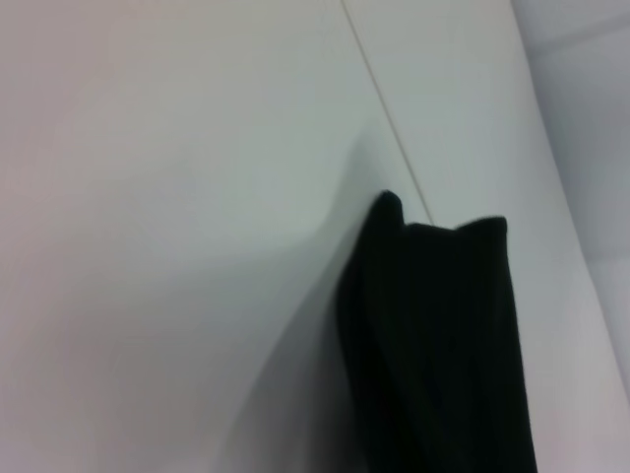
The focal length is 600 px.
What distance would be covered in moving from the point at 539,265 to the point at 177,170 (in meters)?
0.553

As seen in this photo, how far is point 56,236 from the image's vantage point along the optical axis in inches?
5.71

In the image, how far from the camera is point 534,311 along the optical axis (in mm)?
586

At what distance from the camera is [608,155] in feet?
3.046

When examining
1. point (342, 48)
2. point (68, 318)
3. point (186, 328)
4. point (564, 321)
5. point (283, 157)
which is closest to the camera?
point (68, 318)

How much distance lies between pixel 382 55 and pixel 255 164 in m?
0.178

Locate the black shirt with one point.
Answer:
(438, 336)

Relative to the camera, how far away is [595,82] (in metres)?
0.869

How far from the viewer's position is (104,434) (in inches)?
5.69

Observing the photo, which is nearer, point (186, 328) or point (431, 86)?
point (186, 328)

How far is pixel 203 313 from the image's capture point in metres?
0.183

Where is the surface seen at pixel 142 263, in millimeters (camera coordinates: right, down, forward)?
(-46, 6, 166)

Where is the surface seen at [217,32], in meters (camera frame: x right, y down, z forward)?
(-0.033, -0.076, 0.221)

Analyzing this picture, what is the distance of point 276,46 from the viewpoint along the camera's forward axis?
0.840 feet

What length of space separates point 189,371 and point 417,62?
320 millimetres

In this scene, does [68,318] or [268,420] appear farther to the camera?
[268,420]

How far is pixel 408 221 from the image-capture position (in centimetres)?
34.8
